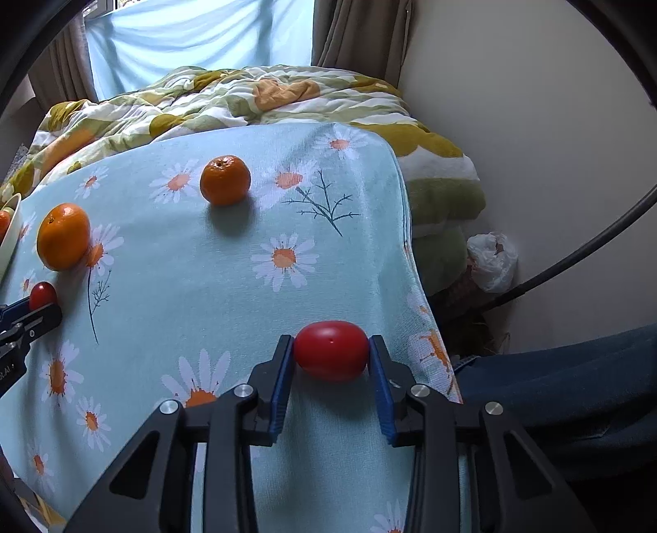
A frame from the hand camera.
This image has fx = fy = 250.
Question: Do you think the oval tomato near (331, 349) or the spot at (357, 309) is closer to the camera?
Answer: the oval tomato near (331, 349)

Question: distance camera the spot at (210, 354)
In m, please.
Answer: ~0.121 m

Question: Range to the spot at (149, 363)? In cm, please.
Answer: ~11.2 cm

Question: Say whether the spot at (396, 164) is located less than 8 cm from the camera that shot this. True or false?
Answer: false

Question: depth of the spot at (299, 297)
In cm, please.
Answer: ~14.3 cm

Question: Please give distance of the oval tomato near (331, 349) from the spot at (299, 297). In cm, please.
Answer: ~4.6 cm

